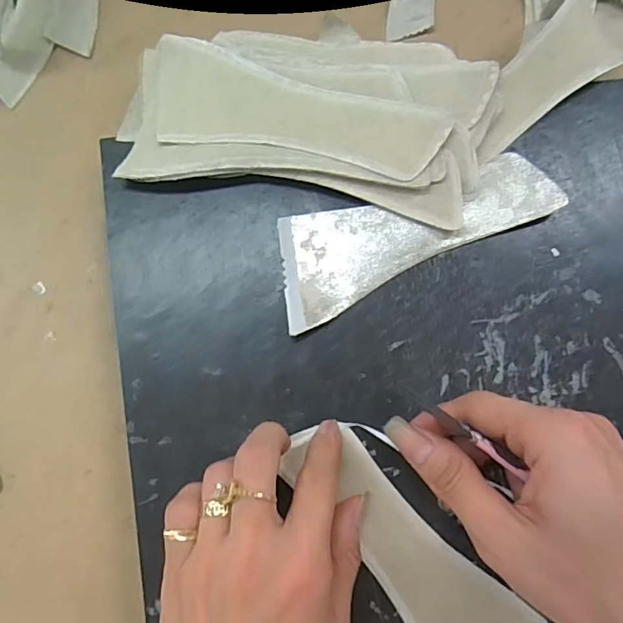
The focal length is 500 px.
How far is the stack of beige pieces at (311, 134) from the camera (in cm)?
27.0
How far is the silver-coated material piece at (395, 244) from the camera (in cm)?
26.9
